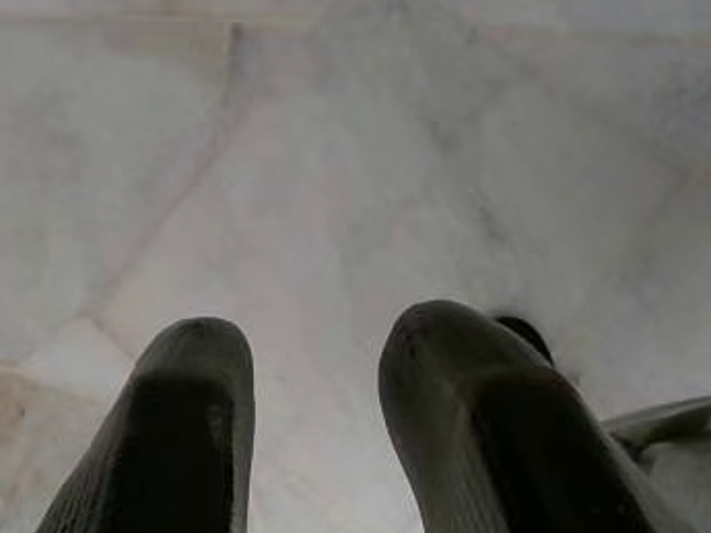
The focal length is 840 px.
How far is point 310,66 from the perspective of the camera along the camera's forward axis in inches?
28.34

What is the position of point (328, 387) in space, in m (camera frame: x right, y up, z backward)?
(-0.023, -0.102, -0.702)

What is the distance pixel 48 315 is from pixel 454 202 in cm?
37.1

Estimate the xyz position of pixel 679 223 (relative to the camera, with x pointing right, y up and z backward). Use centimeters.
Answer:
(25.0, 3.3, -68.6)

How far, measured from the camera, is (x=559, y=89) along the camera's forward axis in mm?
700

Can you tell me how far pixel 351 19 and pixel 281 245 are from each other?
0.661 ft

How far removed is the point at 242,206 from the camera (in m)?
0.72

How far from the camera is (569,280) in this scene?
68.9cm

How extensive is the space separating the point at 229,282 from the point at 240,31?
220 millimetres

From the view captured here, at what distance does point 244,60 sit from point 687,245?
392mm

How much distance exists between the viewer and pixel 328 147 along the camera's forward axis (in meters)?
0.71

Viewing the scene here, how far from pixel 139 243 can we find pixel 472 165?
29.4 cm

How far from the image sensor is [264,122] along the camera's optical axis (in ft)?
2.37

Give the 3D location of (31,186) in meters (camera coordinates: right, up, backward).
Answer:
(-0.296, 0.073, -0.741)

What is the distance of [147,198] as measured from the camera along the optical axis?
0.73 metres

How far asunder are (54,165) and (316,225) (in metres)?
0.25

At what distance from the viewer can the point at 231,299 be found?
71.5 cm

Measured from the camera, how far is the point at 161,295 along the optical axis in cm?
72.2
